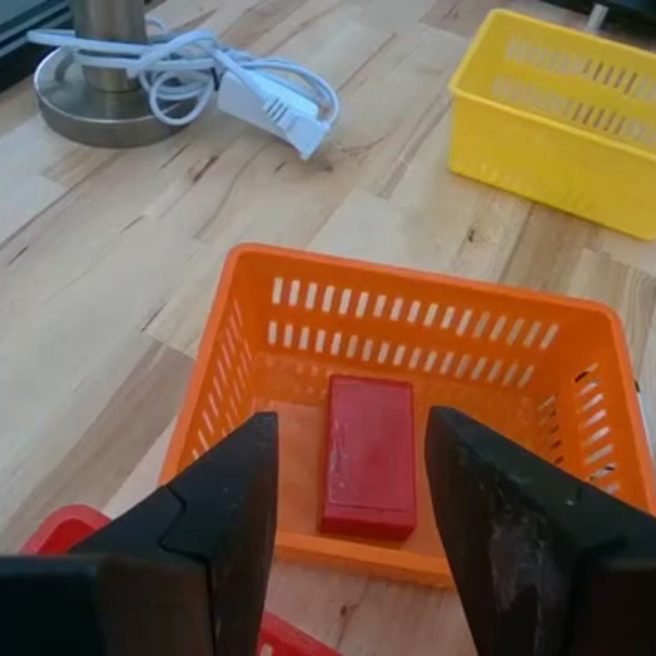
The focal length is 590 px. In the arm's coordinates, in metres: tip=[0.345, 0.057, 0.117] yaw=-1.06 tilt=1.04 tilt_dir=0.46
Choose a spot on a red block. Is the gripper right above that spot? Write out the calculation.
Red block: at (369, 454)
Where the gripper would land: (303, 619)
Error right in the image ≈ 0.024 m
Error up in the image ≈ 0.054 m
Image right, in the arm's axes = (cos(yaw), sin(yaw)) = (cos(-1.06), sin(-1.06)) = (0.489, -0.872)
Image up, in the arm's axes = (-sin(yaw), cos(yaw)) = (0.872, 0.489)
Move = error right * image right + error up * image up = 0.024 * (0.489, -0.872) + 0.054 * (0.872, 0.489) = (0.059, 0.005) m
New position = tip + move = (0.345, 0.057) + (0.059, 0.005) = (0.404, 0.062) m
Length of the move = sqrt(0.059^2 + 0.005^2) = 0.059 m
Lined up (within 0.02 m)? 0.059 >= 0.02, so no
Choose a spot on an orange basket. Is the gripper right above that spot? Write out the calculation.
Orange basket: at (576, 365)
Where the gripper would land: (303, 619)
Error right in the image ≈ 0.108 m
Error up in the image ≈ 0.088 m
Image right, in the arm's axes = (cos(yaw), sin(yaw)) = (cos(-1.06), sin(-1.06)) = (0.489, -0.872)
Image up, in the arm's axes = (-sin(yaw), cos(yaw)) = (0.872, 0.489)
Move = error right * image right + error up * image up = 0.108 * (0.489, -0.872) + 0.088 * (0.872, 0.489) = (0.130, -0.051) m
New position = tip + move = (0.345, 0.057) + (0.130, -0.051) = (0.475, 0.006) m
Length of the move = sqrt(0.130^2 + (-0.051)^2) = 0.140 m
Lined up (within 0.02 m)? 0.140 >= 0.02, so no
